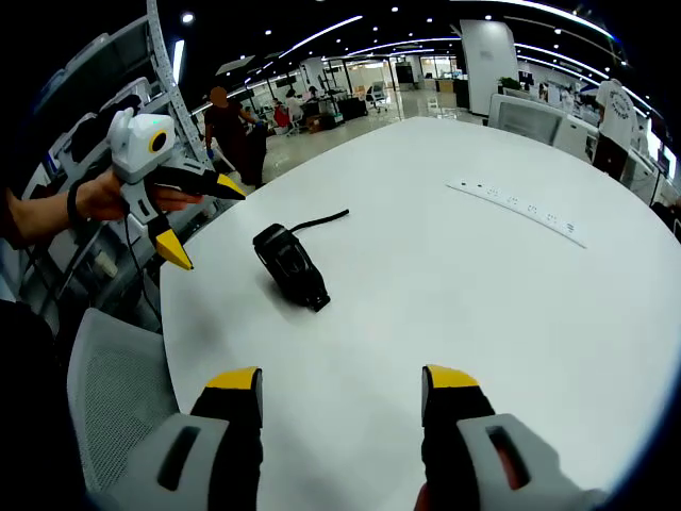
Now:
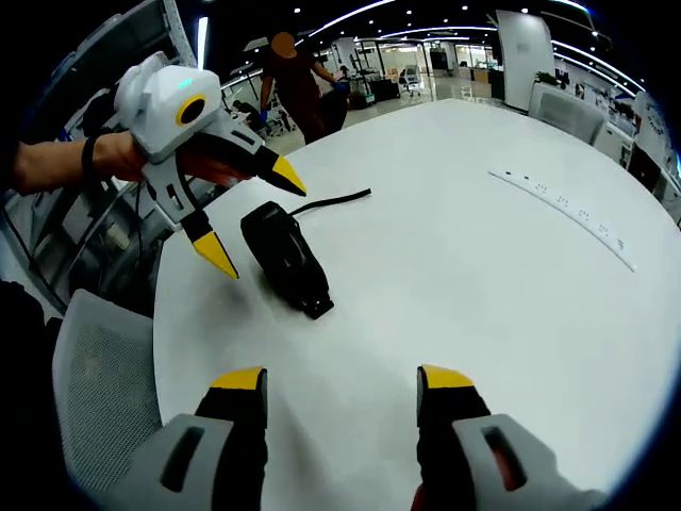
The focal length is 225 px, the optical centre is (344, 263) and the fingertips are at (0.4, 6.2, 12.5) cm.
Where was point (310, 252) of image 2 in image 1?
[310, 261]
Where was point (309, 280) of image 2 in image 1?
[309, 283]
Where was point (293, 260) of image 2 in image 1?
[298, 267]
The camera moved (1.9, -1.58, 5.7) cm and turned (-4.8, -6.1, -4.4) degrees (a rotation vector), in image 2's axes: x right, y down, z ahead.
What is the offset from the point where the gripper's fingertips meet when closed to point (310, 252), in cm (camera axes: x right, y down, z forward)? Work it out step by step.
Match in image 1: (310, 261)
Lens distortion: small
Corrected for the turn = (310, 261) rotated by (4.8, 6.1, 4.4) degrees = (335, 241)
Parallax in x = 335 − 310 = 25 px
Pixels from centre = 335 − 344 = -9 px
Depth = (focal length × move right − pixels from centre × move ahead) ÷ parallax = (225 × 1.9 − (-9) × 5.7) ÷ 25 = (427.5 − (-51.3)) ÷ 25 = 478.8 ÷ 25 = 19.2 cm
Right of the camera = (x − centre x) × depth ÷ focal length = (310 − 344) × 19.2 ÷ 225 = -2.9 cm
Down from the camera = (y − centre y) × depth ÷ focal length = (252 − 263) × 19.2 ÷ 225 = -0.9 cm
Offset = (right, down, depth) − fingertips = (-2.9, -0.9, 19.2) − (0.4, 6.2, 12.5) = (-3.3, -7.1, 6.7) cm
Between the fingers? no
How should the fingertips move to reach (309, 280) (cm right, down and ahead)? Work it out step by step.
Match in image 1: (309, 283)
Lens distortion: small
Corrected for the turn = (309, 283) rotated by (4.8, 6.1, 4.4) degrees = (333, 262)
Parallax in x = 333 − 309 = 24 px
Pixels from centre = 333 − 344 = -11 px
Depth = (focal length × move right − pixels from centre × move ahead) ÷ parallax = (225 × 1.9 − (-11) × 5.7) ÷ 24 = (427.5 − (-62.7)) ÷ 24 = 490.2 ÷ 24 = 20.4 cm
Right of the camera = (x − centre x) × depth ÷ focal length = (309 − 344) × 20.4 ÷ 225 = -3.2 cm
Down from the camera = (y − centre y) × depth ÷ focal length = (280 − 263) × 20.4 ÷ 225 = 1.5 cm
Offset = (right, down, depth) − fingertips = (-3.2, 1.5, 20.4) − (0.4, 6.2, 12.5) = (-3.6, -4.7, 7.9) cm
Between the fingers? no
